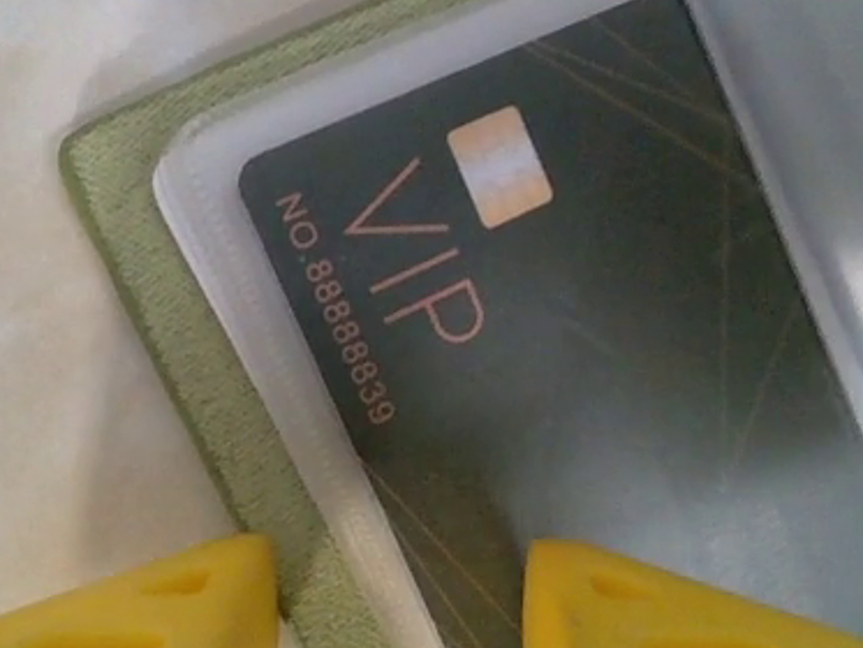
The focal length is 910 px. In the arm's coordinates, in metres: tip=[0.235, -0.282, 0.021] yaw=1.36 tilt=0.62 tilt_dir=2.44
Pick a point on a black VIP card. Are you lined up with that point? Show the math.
Black VIP card: at (572, 380)
Going straight down, the gripper lands at: (402, 583)
Offset right in the picture ≈ 0.017 m
Offset up in the picture ≈ 0.021 m
Picture right, in the arm's axes = (cos(yaw), sin(yaw)) = (cos(1.36), sin(1.36)) = (0.209, 0.978)
Picture up, in the arm's axes = (-sin(yaw), cos(yaw)) = (-0.978, 0.209)
Move = offset right * picture right + offset up * picture up = 0.017 * (0.209, 0.978) + 0.021 * (-0.978, 0.209) = (-0.017, 0.021) m
New position = tip + move = (0.235, -0.282) + (-0.017, 0.021) = (0.218, -0.261) m
Length of the move = sqrt((-0.017)^2 + 0.021^2) = 0.027 m
Lined up (within 0.02 m)? 0.027 >= 0.02, so no
